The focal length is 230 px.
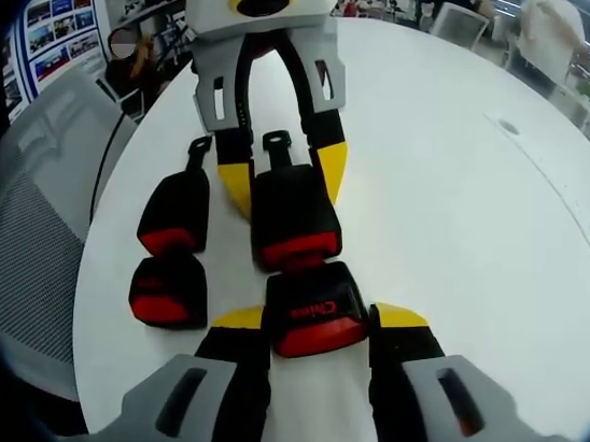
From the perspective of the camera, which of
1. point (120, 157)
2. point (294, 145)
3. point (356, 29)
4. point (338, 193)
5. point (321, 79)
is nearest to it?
point (321, 79)

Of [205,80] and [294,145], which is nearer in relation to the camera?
[205,80]

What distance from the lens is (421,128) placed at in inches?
8.70

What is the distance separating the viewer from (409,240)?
0.476 ft

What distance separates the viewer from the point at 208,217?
173 mm

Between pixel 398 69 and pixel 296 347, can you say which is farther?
pixel 398 69

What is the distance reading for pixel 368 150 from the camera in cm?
20.5

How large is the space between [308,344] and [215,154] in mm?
205

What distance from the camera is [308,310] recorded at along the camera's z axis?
0.345 feet

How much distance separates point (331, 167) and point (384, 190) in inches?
2.14

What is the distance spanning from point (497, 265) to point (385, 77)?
35.2cm

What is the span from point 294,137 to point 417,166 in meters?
0.128

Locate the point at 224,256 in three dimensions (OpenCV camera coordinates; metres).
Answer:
(-0.050, 0.025, 0.156)

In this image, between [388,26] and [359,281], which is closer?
[359,281]

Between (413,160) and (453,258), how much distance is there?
104 millimetres

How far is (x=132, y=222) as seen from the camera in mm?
188

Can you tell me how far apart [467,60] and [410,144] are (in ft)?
2.270

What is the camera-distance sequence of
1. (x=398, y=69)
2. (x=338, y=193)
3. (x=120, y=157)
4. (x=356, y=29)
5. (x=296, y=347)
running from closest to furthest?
(x=296, y=347), (x=338, y=193), (x=120, y=157), (x=398, y=69), (x=356, y=29)

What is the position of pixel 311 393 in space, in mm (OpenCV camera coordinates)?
(7, 95, 99)

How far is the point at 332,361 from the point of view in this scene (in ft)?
0.355

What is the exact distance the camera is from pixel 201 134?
25.9 centimetres

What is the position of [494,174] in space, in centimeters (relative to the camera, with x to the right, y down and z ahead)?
(21.1, -4.7, 16.9)

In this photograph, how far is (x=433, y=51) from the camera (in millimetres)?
479
